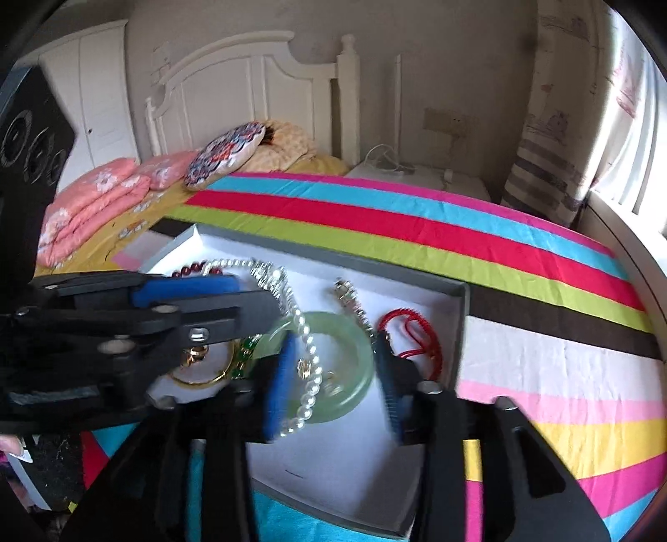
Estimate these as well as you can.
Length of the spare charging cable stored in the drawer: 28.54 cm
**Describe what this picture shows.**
A robotic gripper reaches over a shallow box of jewelry on a brightly striped cloth, with a bed and a curtained window in the background.

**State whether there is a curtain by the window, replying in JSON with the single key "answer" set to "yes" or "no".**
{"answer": "yes"}

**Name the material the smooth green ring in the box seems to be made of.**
Jade or similar stone

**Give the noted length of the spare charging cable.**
28.54 cm

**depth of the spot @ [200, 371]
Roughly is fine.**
16 cm

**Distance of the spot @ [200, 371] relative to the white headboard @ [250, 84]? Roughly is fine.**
128 cm

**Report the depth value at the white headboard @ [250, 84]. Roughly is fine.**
92 cm

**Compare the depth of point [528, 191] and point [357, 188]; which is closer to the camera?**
point [357, 188]

